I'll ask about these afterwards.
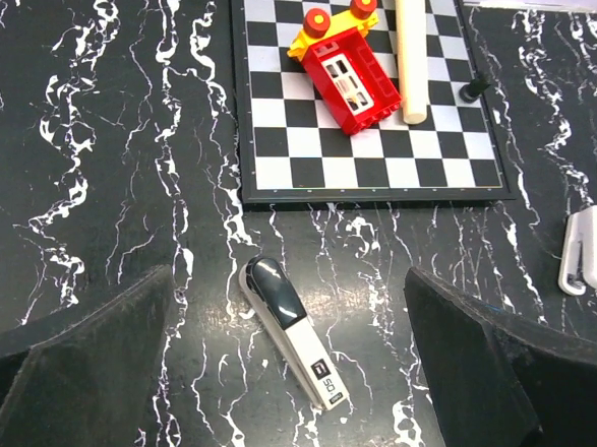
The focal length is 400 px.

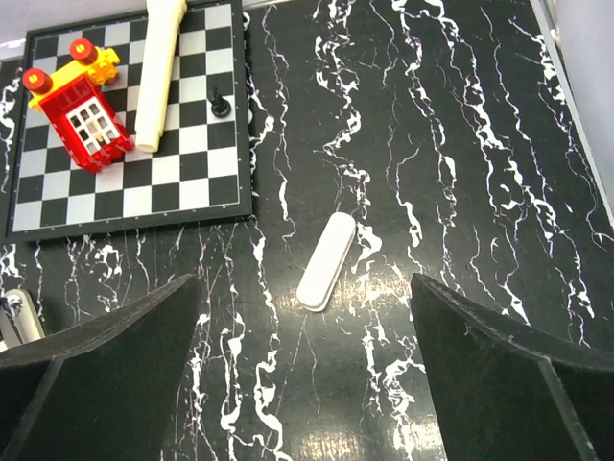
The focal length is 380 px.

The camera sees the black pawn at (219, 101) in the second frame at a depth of 44.6 centimeters.
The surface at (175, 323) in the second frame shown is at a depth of 12.3 centimeters.
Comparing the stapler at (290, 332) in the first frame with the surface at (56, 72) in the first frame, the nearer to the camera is the stapler at (290, 332) in the first frame.
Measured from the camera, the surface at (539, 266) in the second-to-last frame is 46.6 centimeters away.
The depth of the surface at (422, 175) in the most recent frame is 43.8 centimeters.
